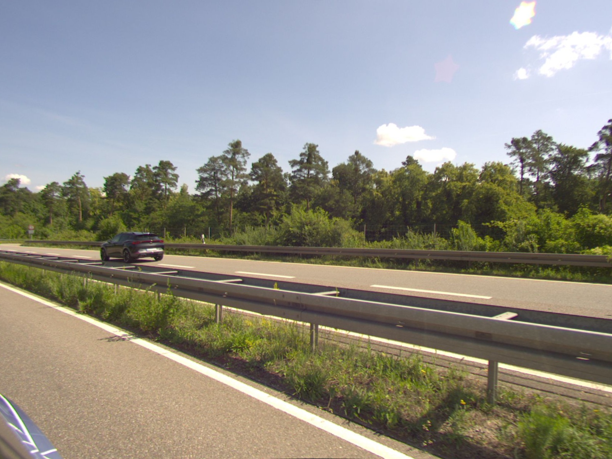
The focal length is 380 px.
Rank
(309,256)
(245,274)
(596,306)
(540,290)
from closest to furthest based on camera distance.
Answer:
(596,306)
(540,290)
(245,274)
(309,256)

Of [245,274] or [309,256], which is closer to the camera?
[245,274]

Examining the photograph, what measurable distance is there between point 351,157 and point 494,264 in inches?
2175

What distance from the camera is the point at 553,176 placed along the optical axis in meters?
69.4

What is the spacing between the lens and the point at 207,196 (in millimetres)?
74538

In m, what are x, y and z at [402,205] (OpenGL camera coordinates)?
(15.07, 3.63, -58.79)

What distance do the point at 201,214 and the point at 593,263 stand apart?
68.5 metres

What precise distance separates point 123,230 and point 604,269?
1382 inches

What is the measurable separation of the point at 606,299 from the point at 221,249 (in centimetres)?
1815

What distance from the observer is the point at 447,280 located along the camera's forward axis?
10.3 m

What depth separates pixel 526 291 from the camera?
835 cm

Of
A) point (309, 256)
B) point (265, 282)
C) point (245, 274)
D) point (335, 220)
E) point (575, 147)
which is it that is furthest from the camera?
point (575, 147)

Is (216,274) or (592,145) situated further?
(592,145)

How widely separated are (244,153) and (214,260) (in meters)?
60.4

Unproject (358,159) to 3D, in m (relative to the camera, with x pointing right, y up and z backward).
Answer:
(8.99, 11.68, -64.87)

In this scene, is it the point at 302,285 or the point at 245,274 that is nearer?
the point at 302,285

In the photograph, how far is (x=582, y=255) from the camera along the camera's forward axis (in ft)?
33.2

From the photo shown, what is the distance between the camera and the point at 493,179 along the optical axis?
5432 cm

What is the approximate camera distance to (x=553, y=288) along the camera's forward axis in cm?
856

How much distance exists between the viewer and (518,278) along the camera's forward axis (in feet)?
34.7

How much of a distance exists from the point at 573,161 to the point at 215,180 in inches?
2694

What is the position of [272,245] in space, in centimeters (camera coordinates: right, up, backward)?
(-177, -81, -2019)

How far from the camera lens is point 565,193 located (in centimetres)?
6853
